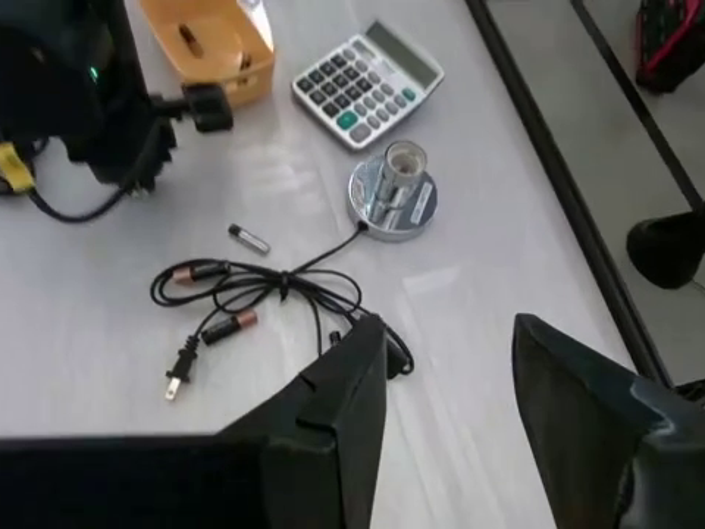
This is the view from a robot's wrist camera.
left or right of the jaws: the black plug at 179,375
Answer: Left, as far as I can tell.
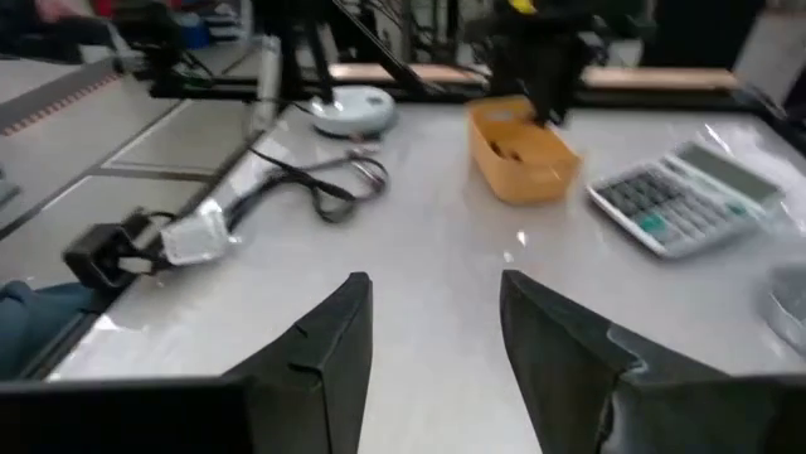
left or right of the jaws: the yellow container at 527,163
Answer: Right, as far as I can tell.
